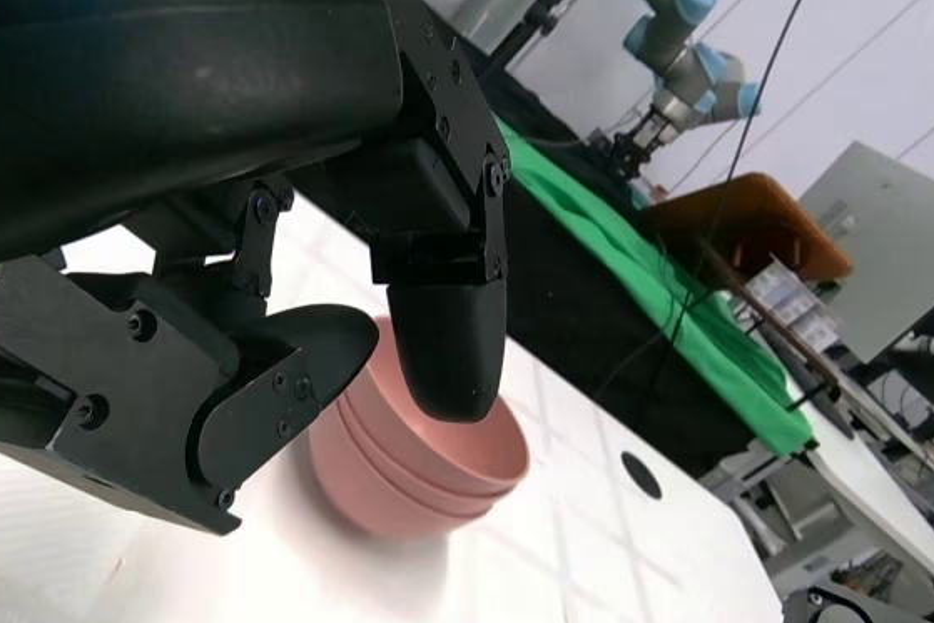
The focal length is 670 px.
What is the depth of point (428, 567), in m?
0.38
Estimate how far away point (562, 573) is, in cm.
46.3
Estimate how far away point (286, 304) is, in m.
0.47
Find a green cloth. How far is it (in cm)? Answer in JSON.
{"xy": [624, 276], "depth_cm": 93.1}
